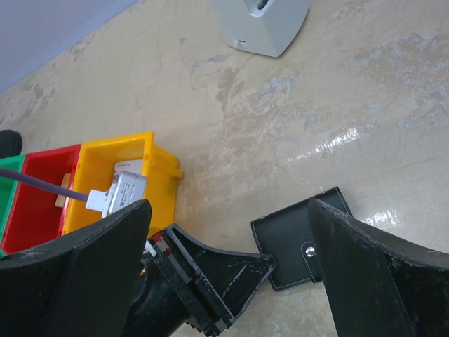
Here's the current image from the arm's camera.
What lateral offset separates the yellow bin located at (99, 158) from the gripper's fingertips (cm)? Left: 18.3 cm.
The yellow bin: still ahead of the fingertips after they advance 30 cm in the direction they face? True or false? False.
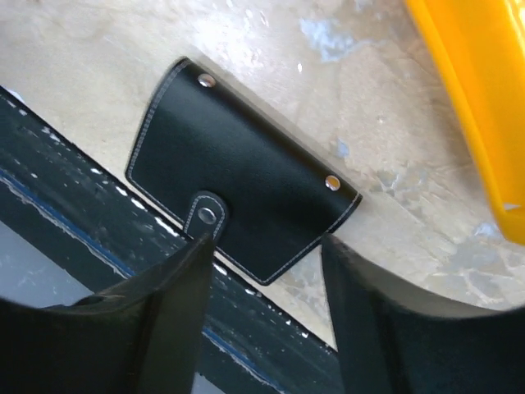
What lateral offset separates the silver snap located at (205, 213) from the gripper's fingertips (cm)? Left: 3.1 cm.
